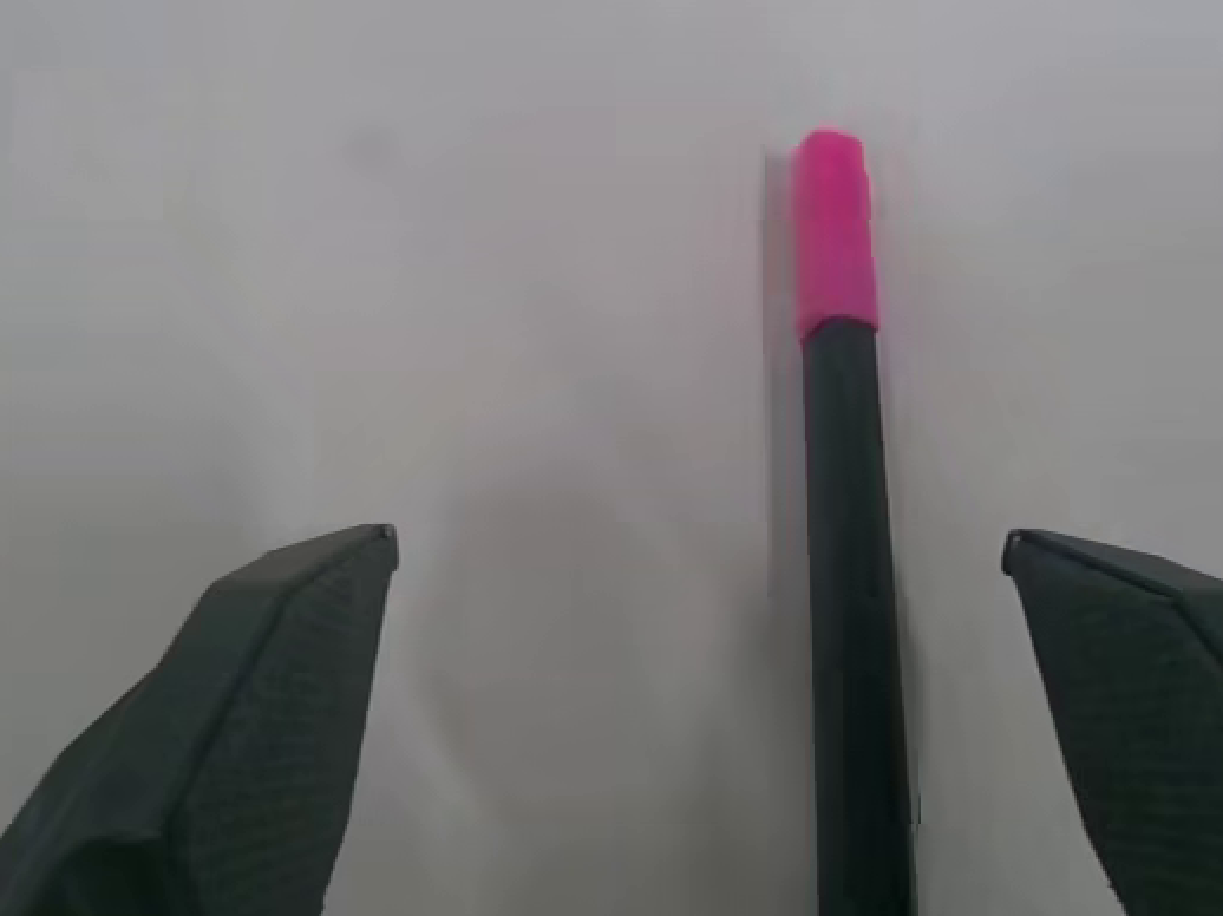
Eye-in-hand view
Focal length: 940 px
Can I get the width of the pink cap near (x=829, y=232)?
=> 1 centimetre
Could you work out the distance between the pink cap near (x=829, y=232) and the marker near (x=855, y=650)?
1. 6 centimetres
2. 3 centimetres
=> 1
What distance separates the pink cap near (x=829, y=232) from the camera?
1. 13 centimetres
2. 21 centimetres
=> 1
